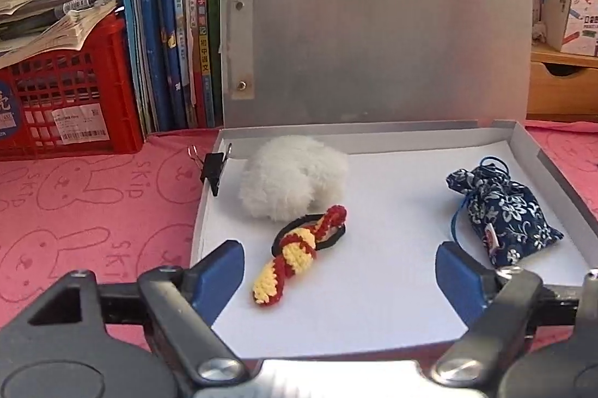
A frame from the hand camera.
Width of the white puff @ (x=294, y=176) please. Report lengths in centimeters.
7.9 centimeters

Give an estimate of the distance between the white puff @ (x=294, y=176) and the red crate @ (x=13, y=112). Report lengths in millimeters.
325 millimeters

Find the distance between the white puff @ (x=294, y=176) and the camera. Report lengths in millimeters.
306 millimeters

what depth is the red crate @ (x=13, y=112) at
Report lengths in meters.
0.332 meters

